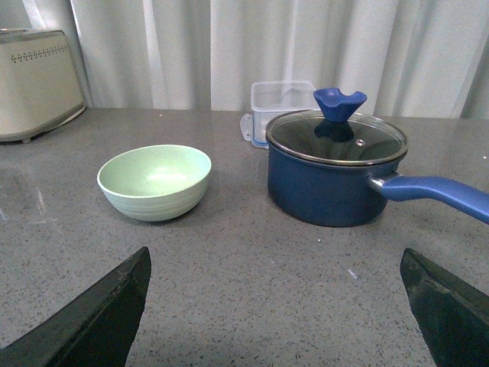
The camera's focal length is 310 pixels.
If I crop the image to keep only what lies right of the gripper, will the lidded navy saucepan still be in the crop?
Yes.
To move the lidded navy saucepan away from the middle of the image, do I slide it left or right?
Right.
